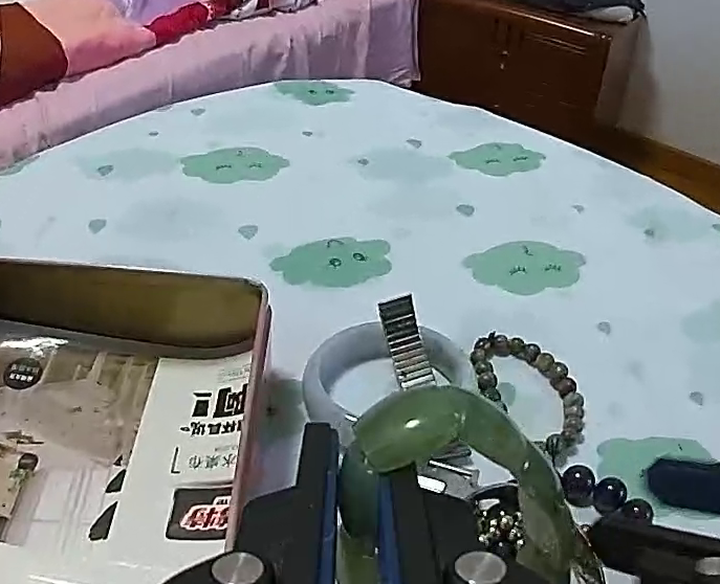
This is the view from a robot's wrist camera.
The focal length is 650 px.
Which one's further back, the spot at (x=341, y=337) or the spot at (x=62, y=416)?

the spot at (x=341, y=337)

I'd like the distance from the camera to the spot at (x=309, y=29). Roughly is fine.

roughly 1.31 m

What is the depth value of the spot at (x=99, y=488)? Roughly is fine.

roughly 0.22 m

Say how far the spot at (x=525, y=315) is from the spot at (x=639, y=301). Roughly is fine.

roughly 0.07 m

I need to know if the spot at (x=525, y=315) is closer than 0.7 m to the camera. Answer yes or no.

yes

How much distance separates the camera from the spot at (x=140, y=386)? Roughly is fine.

roughly 0.27 m

What depth does the camera see the spot at (x=639, y=301) at? Roughly is fine.

roughly 0.33 m

